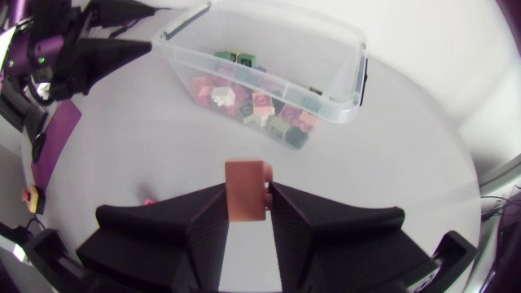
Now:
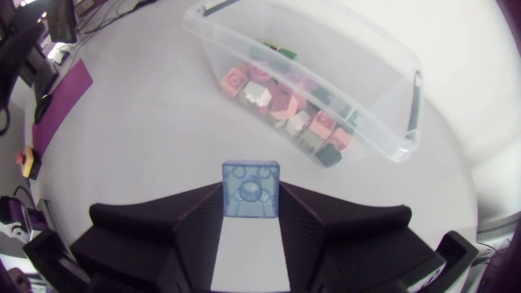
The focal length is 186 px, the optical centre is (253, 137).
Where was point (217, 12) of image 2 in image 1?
[178, 34]
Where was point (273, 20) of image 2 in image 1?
[228, 30]
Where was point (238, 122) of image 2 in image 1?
[214, 125]
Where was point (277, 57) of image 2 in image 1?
[223, 62]
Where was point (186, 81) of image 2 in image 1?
[163, 99]
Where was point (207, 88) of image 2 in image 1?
[183, 101]
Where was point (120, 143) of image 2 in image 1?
[116, 164]
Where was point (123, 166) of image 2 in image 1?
[121, 183]
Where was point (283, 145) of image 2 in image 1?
[256, 137]
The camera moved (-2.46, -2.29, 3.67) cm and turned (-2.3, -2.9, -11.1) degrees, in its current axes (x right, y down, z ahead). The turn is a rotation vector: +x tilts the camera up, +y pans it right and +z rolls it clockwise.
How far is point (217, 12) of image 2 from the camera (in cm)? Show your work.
In image 1: (178, 34)
Lens distortion: too large to triangulate
Depth ≈ 20.9 cm
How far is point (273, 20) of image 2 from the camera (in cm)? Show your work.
In image 1: (228, 30)
Lens distortion: too large to triangulate
Depth ≈ 28.6 cm
